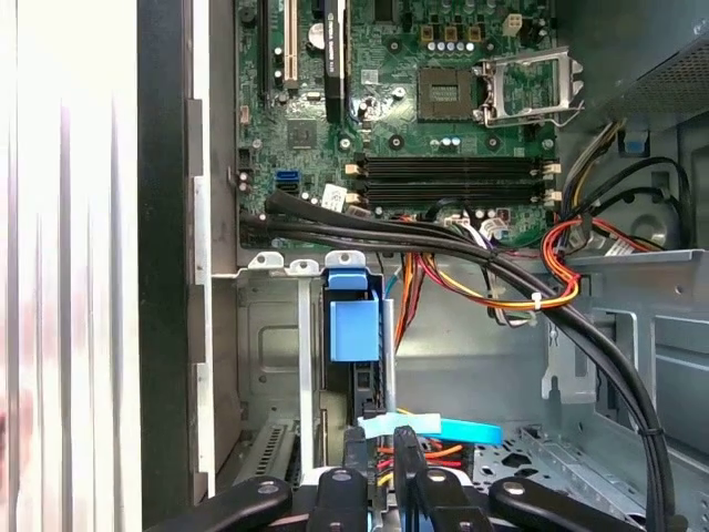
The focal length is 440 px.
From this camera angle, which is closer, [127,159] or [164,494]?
[164,494]

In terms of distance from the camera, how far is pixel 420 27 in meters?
0.336

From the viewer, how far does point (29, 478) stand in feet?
1.112

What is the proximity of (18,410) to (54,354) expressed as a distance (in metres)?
0.053

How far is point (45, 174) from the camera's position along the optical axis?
339 millimetres

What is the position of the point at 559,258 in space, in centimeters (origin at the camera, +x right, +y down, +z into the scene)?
(15.0, -0.9, 32.0)

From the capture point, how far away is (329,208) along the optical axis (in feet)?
0.948

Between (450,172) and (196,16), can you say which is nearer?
(196,16)

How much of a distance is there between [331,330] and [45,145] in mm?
303

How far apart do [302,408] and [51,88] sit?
0.332 meters

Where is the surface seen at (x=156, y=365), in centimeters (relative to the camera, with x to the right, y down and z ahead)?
(-7.7, 3.7, 17.1)

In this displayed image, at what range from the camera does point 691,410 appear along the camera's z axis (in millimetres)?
268

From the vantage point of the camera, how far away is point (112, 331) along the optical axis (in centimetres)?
34.0

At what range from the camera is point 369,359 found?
0.191 meters

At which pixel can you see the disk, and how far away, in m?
[356, 323], 0.191 m

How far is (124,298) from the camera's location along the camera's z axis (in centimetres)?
33.9

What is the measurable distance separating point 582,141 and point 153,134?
0.321m
